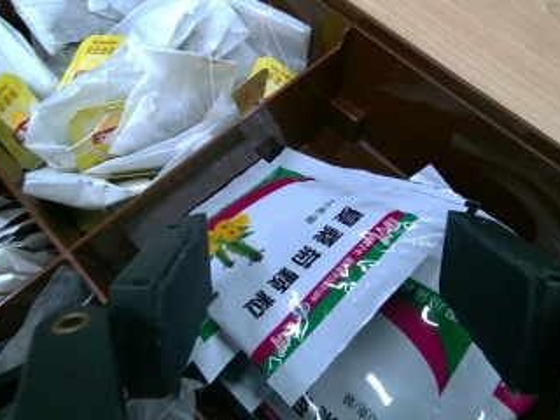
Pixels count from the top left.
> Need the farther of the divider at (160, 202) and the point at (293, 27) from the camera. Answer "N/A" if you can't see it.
the point at (293, 27)
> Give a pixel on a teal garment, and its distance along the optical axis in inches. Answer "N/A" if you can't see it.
N/A
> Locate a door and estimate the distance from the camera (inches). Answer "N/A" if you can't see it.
N/A
